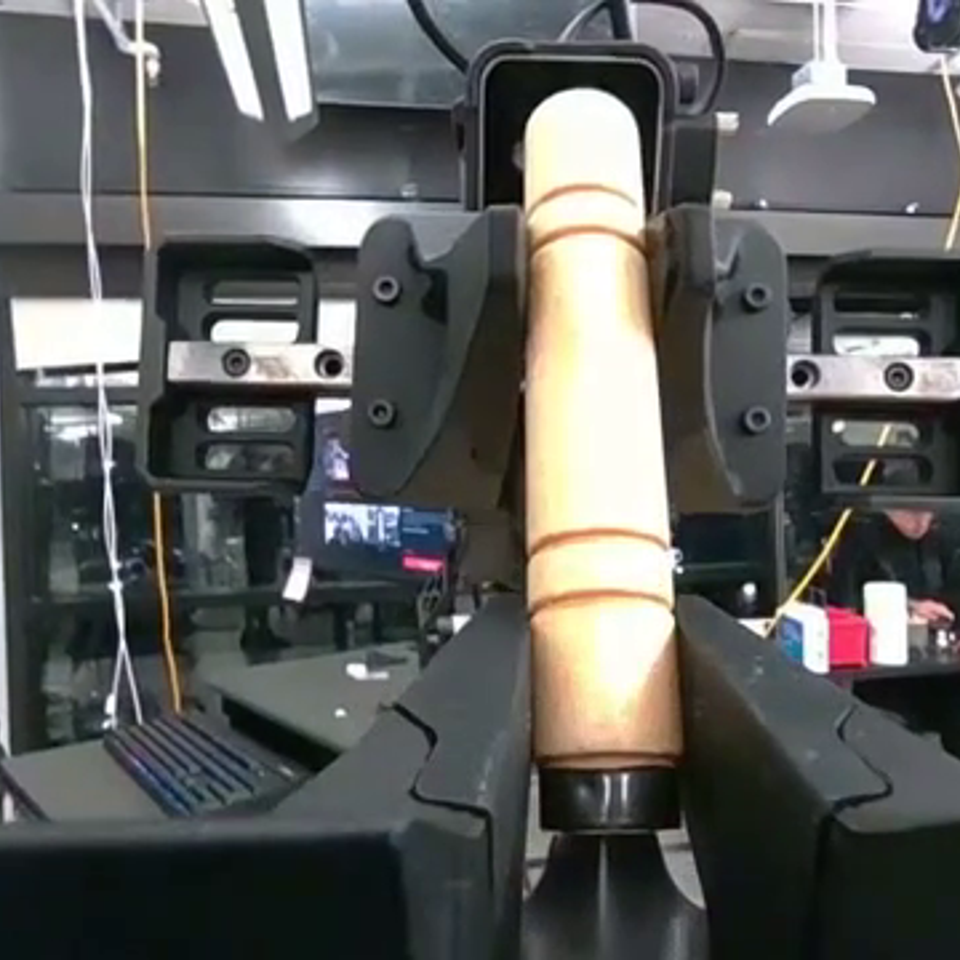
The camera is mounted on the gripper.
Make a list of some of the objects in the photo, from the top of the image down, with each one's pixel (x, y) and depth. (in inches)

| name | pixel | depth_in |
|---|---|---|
| white plastic bottle | [886, 604] | 94.9 |
| black computer keyboard | [190, 766] | 48.3 |

